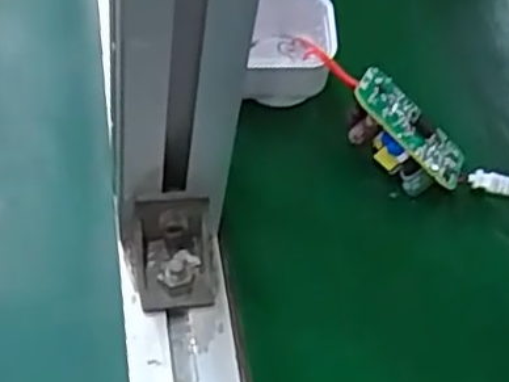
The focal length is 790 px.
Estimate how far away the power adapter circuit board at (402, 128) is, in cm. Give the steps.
Opposite edges: (360, 77), (461, 180)
True size: about 6.5 cm
Apparent size = sqrt((461 - 360)^2 + (180 - 77)^2) = 144 px
Distance = focal length * true size / apparent size = 790 * 6.5 / 144 = 35.7 cm
